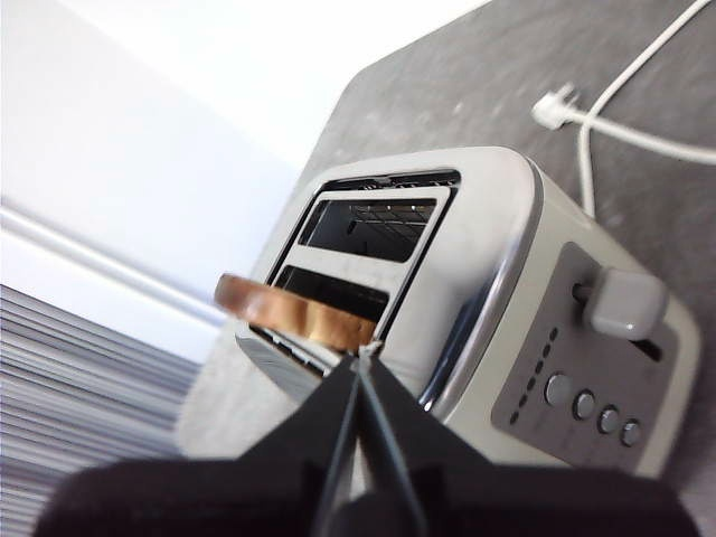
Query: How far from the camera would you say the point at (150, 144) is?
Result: Roughly 4.6ft from the viewpoint.
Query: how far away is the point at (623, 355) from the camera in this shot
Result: 0.8ft from the camera.
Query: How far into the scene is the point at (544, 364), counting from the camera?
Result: The depth is 0.7ft.
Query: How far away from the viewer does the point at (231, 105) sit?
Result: About 4.7ft.
